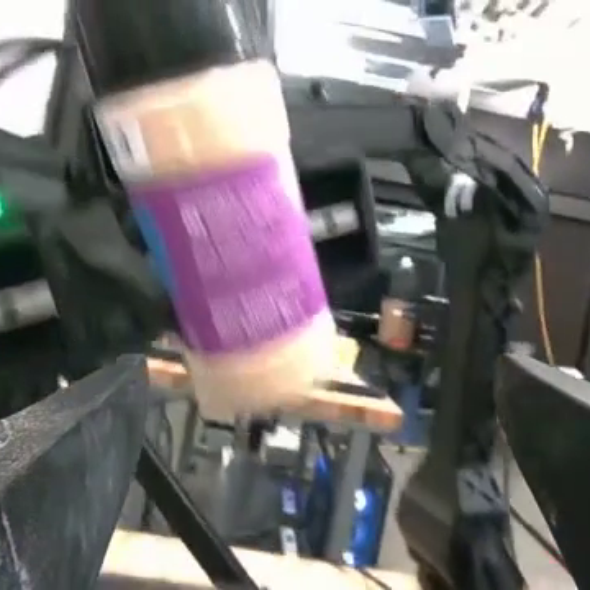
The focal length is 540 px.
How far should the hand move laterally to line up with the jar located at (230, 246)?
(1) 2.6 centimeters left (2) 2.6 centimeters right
1
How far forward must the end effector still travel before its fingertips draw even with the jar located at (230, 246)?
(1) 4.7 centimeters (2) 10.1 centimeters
1
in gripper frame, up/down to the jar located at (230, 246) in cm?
1.5 centimeters up
